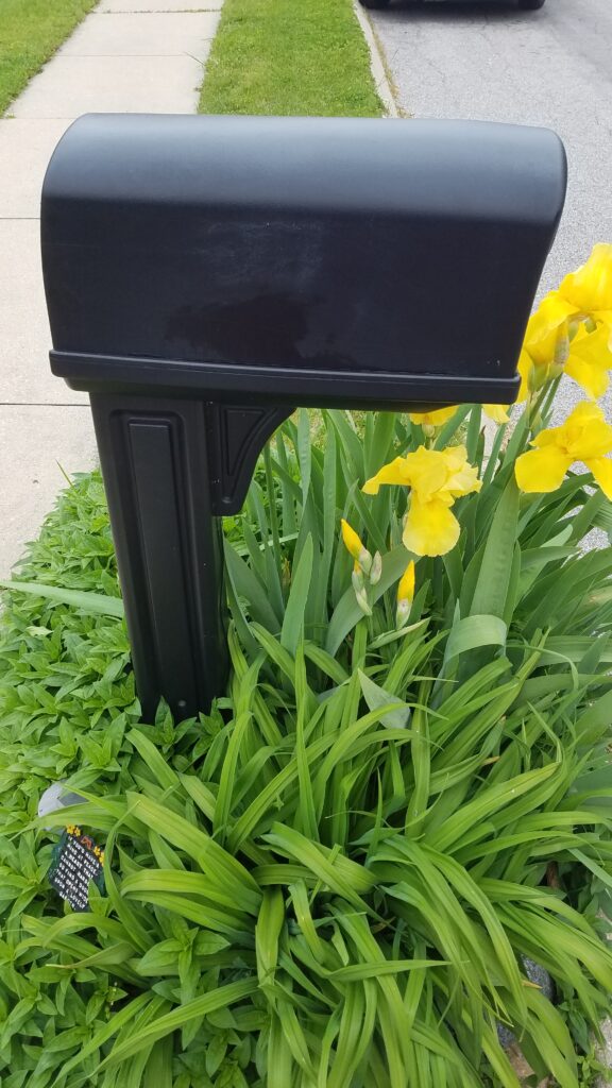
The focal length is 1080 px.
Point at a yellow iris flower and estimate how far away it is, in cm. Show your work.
Position in the image: (429, 495)
Opposite edges: (428, 554), (430, 449)
Span in the image = sqrt((430 - 428)**2 + (554 - 449)**2) = 105 px
Real span ~ 11.5 cm
Distance from the camera = focal length * real span / span in the image = 1080 * 11.5 / 105 = 118.3 cm
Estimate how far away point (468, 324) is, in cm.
102.7
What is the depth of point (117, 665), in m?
1.575
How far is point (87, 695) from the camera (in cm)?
155.9
